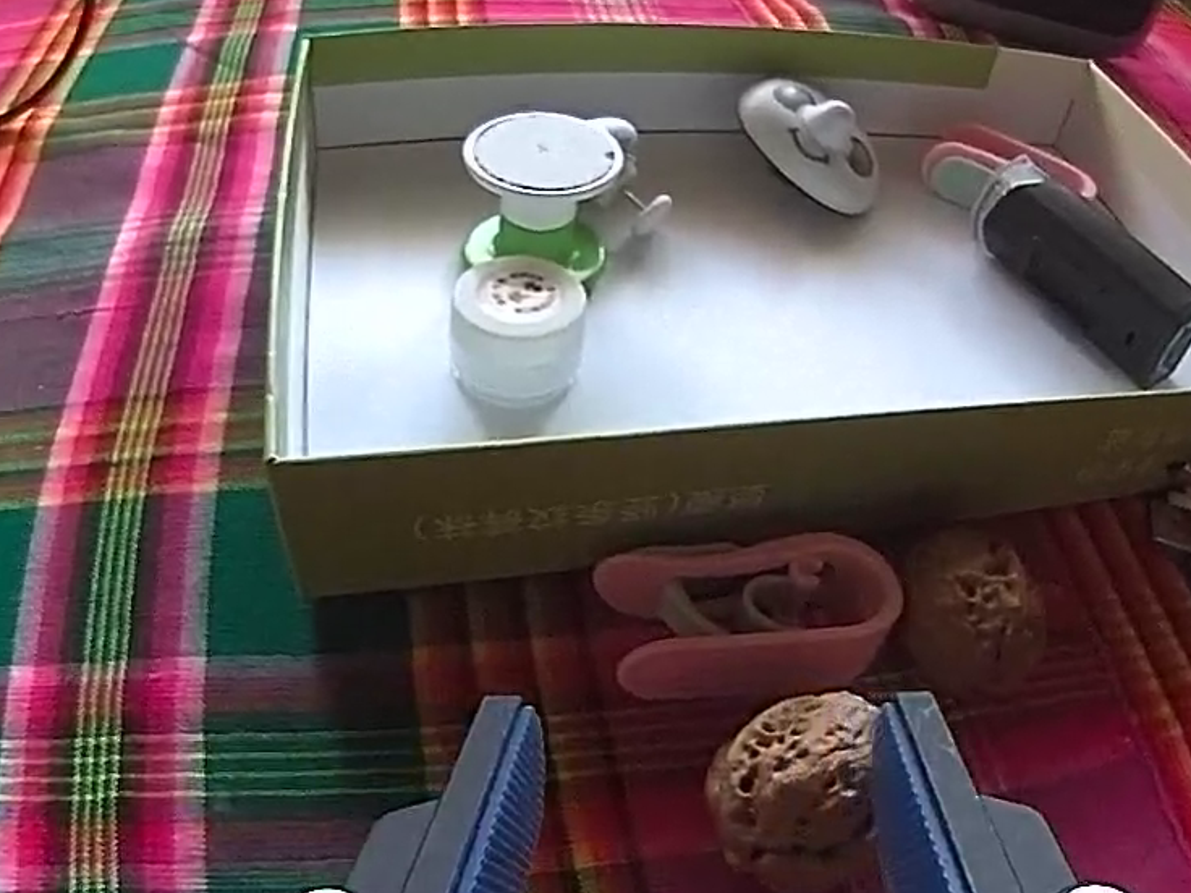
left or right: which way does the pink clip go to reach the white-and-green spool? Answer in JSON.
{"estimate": "left"}
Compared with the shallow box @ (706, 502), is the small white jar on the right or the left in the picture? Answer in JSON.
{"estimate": "left"}
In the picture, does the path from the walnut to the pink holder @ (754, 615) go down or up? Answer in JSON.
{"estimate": "up"}
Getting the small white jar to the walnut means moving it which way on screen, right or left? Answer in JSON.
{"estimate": "right"}
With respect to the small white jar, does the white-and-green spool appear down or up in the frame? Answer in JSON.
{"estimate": "up"}
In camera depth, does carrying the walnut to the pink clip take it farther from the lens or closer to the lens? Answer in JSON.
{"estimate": "farther"}
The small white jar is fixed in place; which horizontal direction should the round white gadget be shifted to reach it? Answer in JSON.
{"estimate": "left"}
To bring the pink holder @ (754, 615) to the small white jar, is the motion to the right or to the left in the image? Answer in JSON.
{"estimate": "left"}
